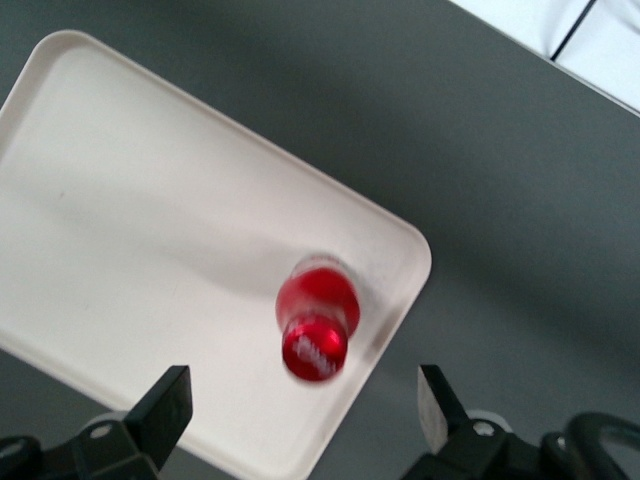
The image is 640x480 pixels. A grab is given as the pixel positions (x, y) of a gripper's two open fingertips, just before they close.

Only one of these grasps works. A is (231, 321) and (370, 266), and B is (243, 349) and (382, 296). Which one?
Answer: B

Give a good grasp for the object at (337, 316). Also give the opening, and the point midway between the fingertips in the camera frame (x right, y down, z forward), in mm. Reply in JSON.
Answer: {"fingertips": [[263, 327], [366, 315]], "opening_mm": 53, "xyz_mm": [-5, 42, 197]}

